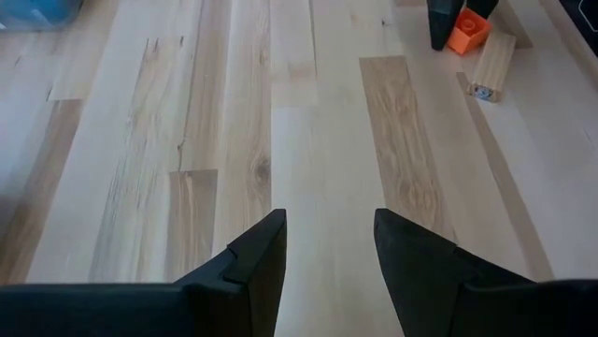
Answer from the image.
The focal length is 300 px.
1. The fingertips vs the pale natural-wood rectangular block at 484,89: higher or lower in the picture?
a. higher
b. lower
b
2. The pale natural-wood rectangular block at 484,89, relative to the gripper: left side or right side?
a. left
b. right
b
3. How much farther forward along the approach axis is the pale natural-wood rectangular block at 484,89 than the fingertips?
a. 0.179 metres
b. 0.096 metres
a
